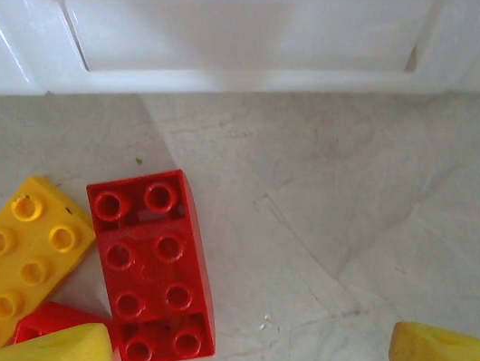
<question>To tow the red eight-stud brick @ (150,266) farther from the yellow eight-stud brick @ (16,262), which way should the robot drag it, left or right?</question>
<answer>right</answer>
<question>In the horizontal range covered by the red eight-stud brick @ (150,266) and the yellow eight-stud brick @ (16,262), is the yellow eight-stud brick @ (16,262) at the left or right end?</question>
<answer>left</answer>
